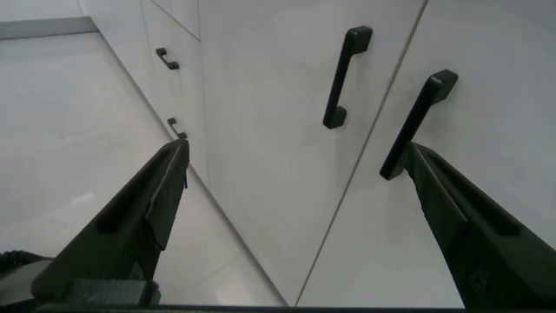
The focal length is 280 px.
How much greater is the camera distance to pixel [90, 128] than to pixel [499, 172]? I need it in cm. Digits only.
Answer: 93.4
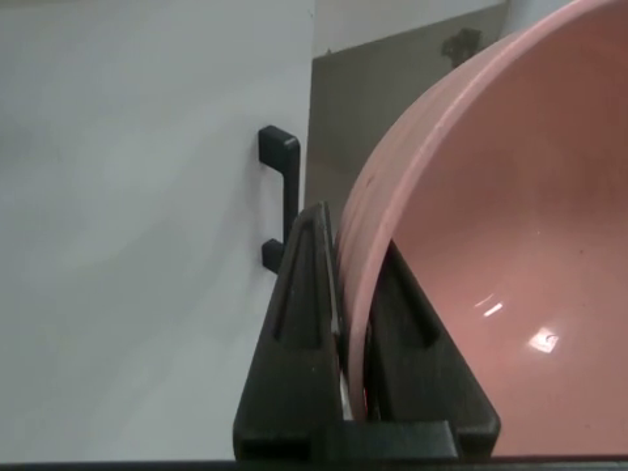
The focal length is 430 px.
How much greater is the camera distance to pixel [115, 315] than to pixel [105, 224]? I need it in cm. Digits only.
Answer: 2.8
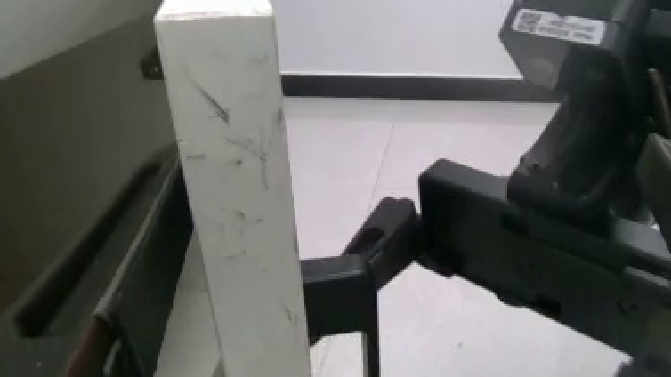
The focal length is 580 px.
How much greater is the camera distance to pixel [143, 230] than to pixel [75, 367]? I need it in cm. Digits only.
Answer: 2.3
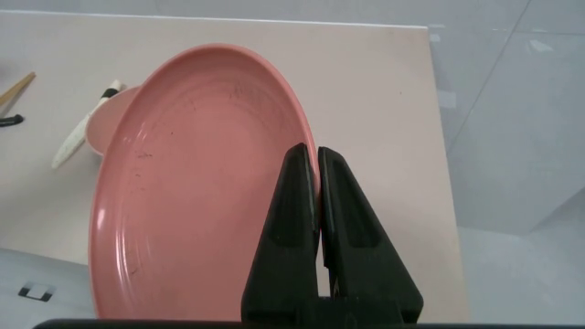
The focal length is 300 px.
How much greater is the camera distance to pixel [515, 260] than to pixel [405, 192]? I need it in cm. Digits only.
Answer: 61.2
